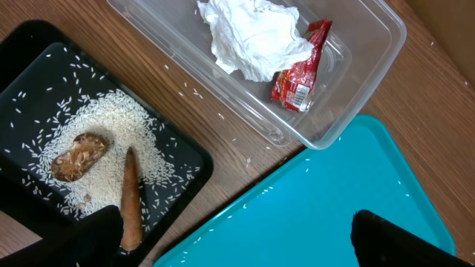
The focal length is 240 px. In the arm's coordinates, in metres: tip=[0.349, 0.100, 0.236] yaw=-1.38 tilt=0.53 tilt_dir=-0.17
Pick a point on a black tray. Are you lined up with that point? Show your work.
Black tray: pixel (37, 40)
Where the gripper would land: (202, 164)
Gap right in the image ≈ -0.200 m
Gap up in the image ≈ 0.152 m
Image right, in the arm's axes = (cos(yaw), sin(yaw)) = (cos(-1.38), sin(-1.38)) = (0.190, -0.982)
Image up, in the arm's axes = (-sin(yaw), cos(yaw)) = (0.982, 0.190)
Move = gap right × image right + gap up × image up = -0.200 × (0.190, -0.982) + 0.152 × (0.982, 0.190) = (0.111, 0.225) m
Target = tip + move = (0.349, 0.100) + (0.111, 0.225) = (0.460, 0.325) m
Distance to move = √(0.111² + 0.225²) = 0.251 m
Lined up (within 0.02 m)? 0.251 ≥ 0.02, so no
